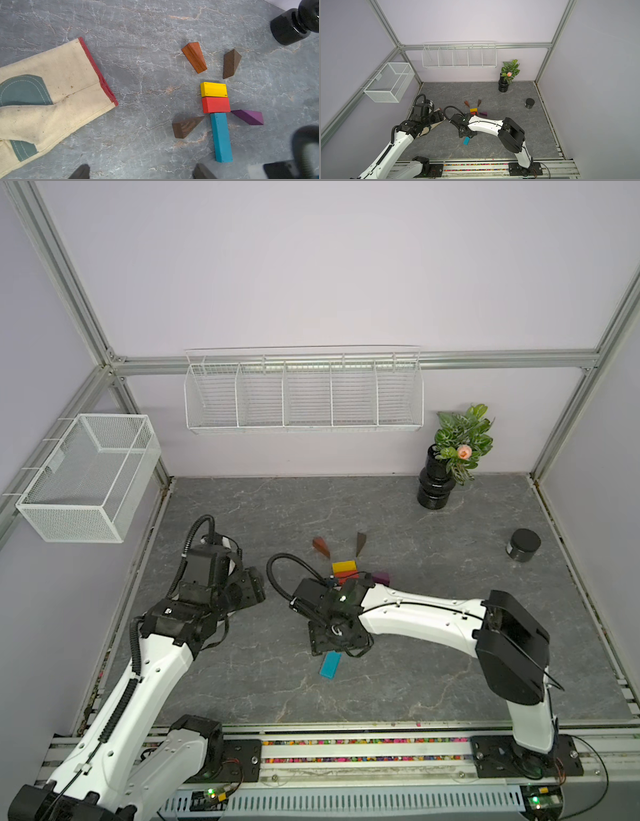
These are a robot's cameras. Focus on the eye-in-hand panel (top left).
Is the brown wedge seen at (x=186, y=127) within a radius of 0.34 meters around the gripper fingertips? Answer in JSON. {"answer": true}
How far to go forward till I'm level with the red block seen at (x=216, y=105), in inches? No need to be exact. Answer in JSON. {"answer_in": 8}
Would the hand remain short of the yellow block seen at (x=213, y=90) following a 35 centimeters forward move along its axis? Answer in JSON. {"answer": false}
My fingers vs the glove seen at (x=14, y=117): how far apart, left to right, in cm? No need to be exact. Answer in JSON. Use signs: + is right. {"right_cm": -17}
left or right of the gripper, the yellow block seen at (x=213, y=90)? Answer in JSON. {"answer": "right"}
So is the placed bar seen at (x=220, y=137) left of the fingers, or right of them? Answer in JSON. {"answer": "right"}
